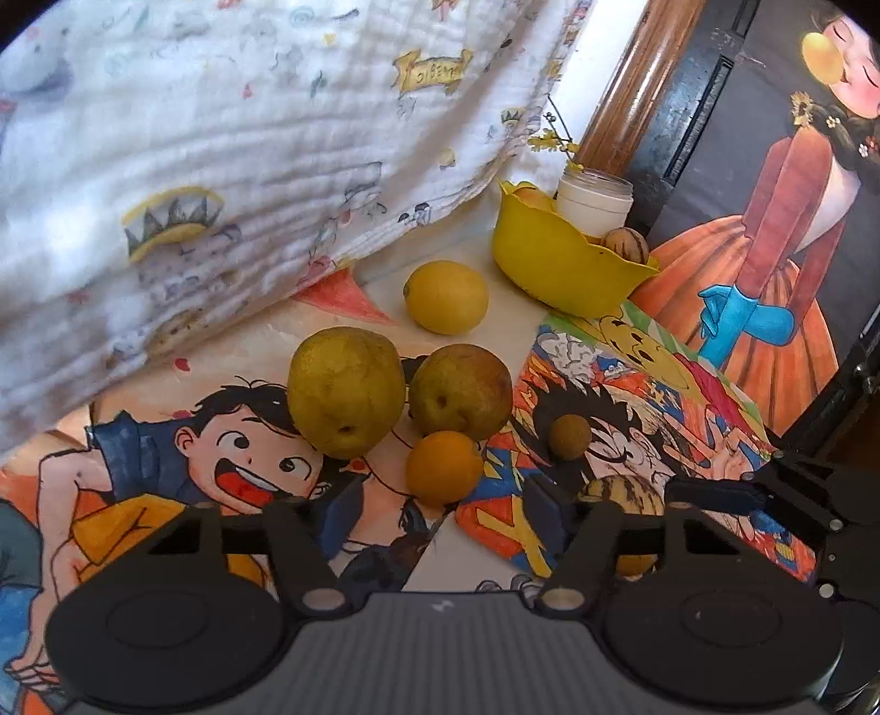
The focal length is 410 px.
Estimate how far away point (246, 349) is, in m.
0.198
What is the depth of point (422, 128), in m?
0.183
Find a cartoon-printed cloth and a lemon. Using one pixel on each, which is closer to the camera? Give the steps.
Cartoon-printed cloth: at (661, 413), depth ≈ 33.7 cm
Lemon: at (444, 293), depth ≈ 27.7 cm
Compare the depths: 27.7 < 33.7
Answer: lemon
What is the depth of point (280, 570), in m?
0.066
